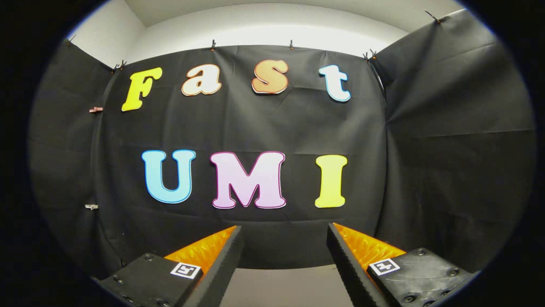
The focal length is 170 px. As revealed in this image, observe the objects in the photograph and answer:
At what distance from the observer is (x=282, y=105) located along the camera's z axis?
2.674 feet

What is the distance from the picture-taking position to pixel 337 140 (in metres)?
0.811

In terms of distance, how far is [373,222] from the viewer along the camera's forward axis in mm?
786

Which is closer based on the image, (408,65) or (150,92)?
(408,65)

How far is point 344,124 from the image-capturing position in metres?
0.825

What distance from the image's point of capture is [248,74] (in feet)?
2.655

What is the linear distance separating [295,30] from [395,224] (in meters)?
1.504

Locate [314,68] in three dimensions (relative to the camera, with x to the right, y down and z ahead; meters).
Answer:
(0.228, -0.546, 0.836)

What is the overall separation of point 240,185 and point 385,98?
0.998 metres

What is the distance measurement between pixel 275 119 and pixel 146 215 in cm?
95.7

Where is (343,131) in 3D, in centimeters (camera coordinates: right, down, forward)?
(35.9, -12.6, 81.9)

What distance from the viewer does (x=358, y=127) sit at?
0.815m

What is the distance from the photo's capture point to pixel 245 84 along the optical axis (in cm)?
80.8

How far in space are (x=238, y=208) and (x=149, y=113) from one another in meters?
0.760

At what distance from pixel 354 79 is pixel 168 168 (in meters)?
1.168

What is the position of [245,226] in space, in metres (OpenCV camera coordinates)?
(-0.133, 0.400, 0.756)

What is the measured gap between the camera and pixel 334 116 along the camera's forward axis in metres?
0.823

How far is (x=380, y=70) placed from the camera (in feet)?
2.660

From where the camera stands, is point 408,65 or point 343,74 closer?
point 408,65

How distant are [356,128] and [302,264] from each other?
88.8cm
